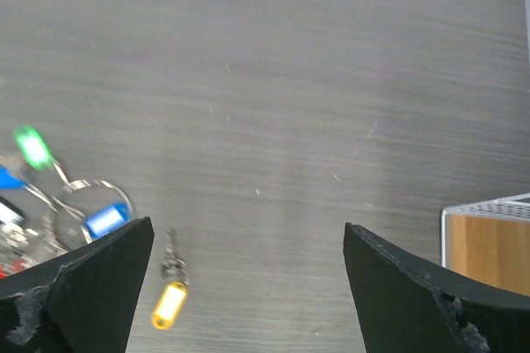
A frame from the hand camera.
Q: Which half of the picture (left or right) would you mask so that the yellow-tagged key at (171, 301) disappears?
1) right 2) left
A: 2) left
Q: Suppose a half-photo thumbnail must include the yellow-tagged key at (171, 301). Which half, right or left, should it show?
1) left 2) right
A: 1) left
